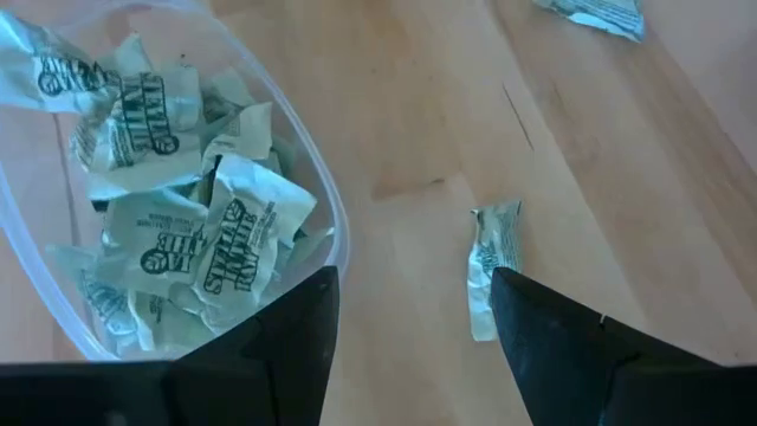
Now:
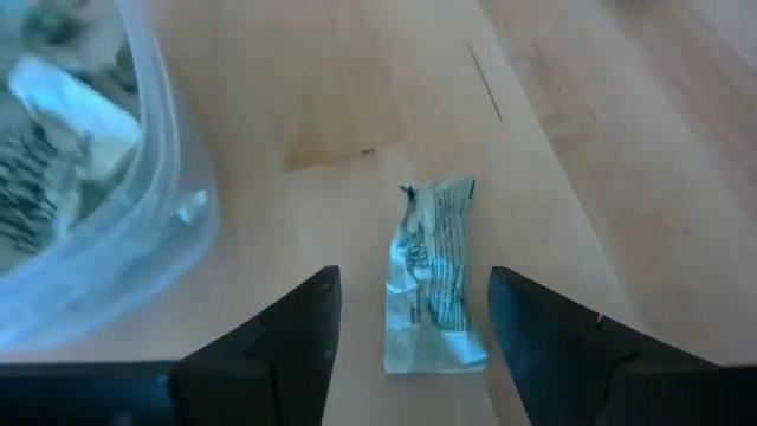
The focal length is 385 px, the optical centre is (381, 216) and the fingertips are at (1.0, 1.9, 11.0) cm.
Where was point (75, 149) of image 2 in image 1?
[264, 214]
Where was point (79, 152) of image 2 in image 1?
[267, 216]
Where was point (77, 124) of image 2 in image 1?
[262, 197]
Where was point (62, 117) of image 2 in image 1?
[252, 193]
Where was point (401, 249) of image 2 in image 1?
[478, 257]
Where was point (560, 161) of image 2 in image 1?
[576, 181]
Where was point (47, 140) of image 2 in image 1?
[246, 210]
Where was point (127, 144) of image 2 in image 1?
[303, 209]
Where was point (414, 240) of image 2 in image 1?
[488, 252]
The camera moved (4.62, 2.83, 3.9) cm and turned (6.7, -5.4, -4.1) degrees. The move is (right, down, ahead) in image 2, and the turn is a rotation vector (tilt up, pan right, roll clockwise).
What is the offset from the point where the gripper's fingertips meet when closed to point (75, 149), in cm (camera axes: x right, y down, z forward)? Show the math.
In image 1: (264, 214)
Lens distortion: small
Without the rotation = (264, 214) rotated by (-6.7, 5.4, 4.1) degrees = (301, 252)
Disparity in x = 301 − 75 = 226 px
Pixels from centre = 301 − 381 = -80 px
Depth = (focal length × move right − pixels from centre × move ahead) ÷ disparity = (385 × 4.62 − (-80) × 3.9) ÷ 226 = (1778.7 − (-312)) ÷ 226 = 2090.7 ÷ 226 = 9.3 cm
Right of the camera = (x − centre x) × depth ÷ focal length = (75 − 381) × 9.3 ÷ 385 = -7.4 cm
Down from the camera = (y − centre y) × depth ÷ focal length = (149 − 216) × 9.3 ÷ 385 = -1.6 cm
From the fingertips = (right, down, depth) − fingertips = (-7.4, -1.6, 9.3) − (1.0, 1.9, 11.0) = (-8.4, -3.5, -1.7) cm
Would the fingertips close on that exact spot? no
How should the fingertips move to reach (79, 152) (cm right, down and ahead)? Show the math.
In image 1: (267, 216)
Lens distortion: small
Without the rotation = (267, 216) rotated by (-6.7, 5.4, 4.1) degrees = (304, 254)
Disparity in x = 304 − 79 = 225 px
Pixels from centre = 304 − 381 = -77 px
Depth = (focal length × move right − pixels from centre × move ahead) ÷ disparity = (385 × 4.62 − (-77) × 3.9) ÷ 225 = (1778.7 − (-300.3)) ÷ 225 = 2079 ÷ 225 = 9.2 cm
Right of the camera ≈ -7.4 cm
Down from the camera ≈ -1.6 cm
From the fingertips = (right, down, depth) − fingertips = (-7.4, -1.6, 9.2) − (1.0, 1.9, 11.0) = (-8.4, -3.5, -1.8) cm
Would the fingertips close on that exact spot? no
